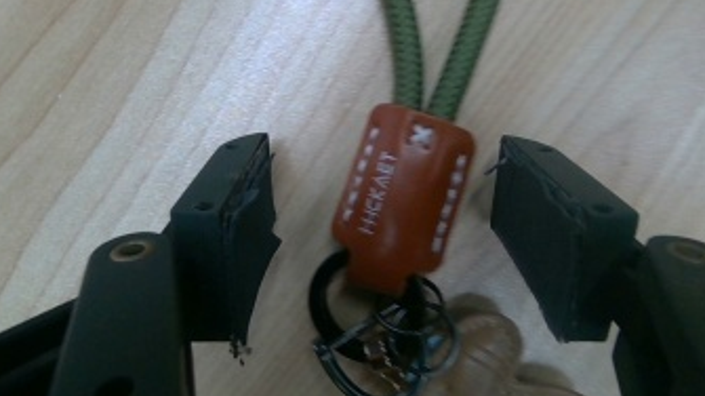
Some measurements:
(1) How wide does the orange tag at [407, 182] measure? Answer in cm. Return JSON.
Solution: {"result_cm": 2.5}
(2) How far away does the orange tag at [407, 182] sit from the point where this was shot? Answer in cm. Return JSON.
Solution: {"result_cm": 10.1}
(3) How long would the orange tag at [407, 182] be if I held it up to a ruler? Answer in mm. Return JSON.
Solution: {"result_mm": 42}
